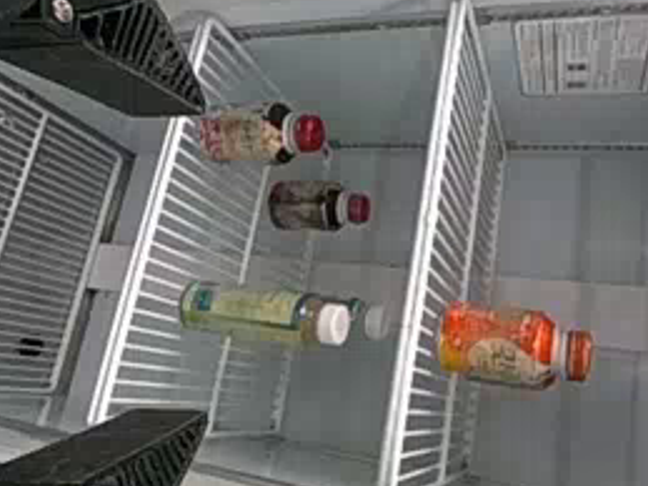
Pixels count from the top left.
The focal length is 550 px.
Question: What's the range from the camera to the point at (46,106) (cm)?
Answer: 95.8

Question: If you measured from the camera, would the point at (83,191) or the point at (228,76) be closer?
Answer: point at (228,76)

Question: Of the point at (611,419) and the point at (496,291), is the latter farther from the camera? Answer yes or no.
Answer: yes

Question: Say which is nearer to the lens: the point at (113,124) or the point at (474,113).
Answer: point at (474,113)

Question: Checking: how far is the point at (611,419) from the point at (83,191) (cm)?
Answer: 92.5

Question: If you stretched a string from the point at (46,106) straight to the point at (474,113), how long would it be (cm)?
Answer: 72.6

